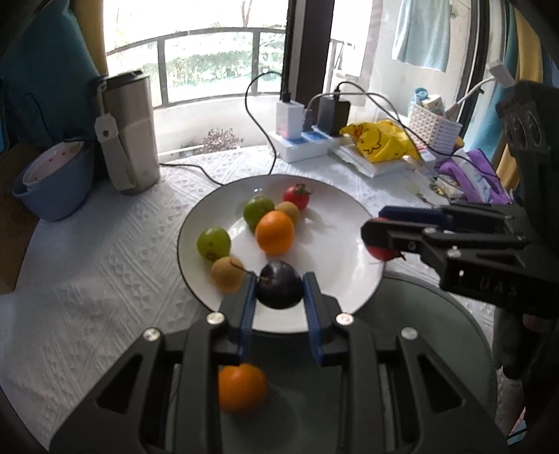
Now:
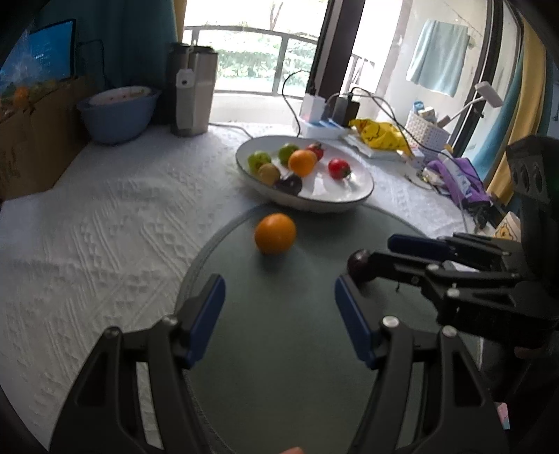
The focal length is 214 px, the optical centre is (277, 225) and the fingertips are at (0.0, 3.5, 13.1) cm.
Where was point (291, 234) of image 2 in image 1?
[261, 385]
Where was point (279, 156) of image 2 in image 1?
[245, 217]
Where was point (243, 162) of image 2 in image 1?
[191, 249]
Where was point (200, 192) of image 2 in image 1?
[146, 301]
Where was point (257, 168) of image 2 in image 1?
[210, 263]
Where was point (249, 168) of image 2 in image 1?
[201, 259]
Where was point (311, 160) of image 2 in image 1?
[289, 225]
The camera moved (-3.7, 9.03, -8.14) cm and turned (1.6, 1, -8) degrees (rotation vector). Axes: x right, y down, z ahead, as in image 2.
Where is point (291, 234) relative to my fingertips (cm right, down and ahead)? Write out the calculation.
In image 1: (261, 385)
Lens distortion: too large to triangulate
Depth by eye ≈ 17.2 cm
Right of the camera = (x - centre x) × depth / focal length = (291 - 277) × 17.2 / 214 = 1.1 cm
Down from the camera = (y - centre y) × depth / focal length = (234 - 225) × 17.2 / 214 = 0.7 cm
Offset = (right, down, depth) - fingertips = (1.1, 0.7, 17.2) - (0.0, 3.5, 13.1) = (1.1, -2.8, 4.1) cm
Would closing now pinch that exact spot? no
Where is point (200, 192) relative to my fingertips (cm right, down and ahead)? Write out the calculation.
In image 1: (146, 301)
Lens distortion: too large to triangulate
Depth by eye ≈ 22.8 cm
Right of the camera ≈ -8.8 cm
Down from the camera ≈ -3.7 cm
Offset = (right, down, depth) - fingertips = (-8.8, -3.7, 22.8) - (0.0, 3.5, 13.1) = (-8.8, -7.2, 9.7) cm
Would closing now pinch that exact spot? no
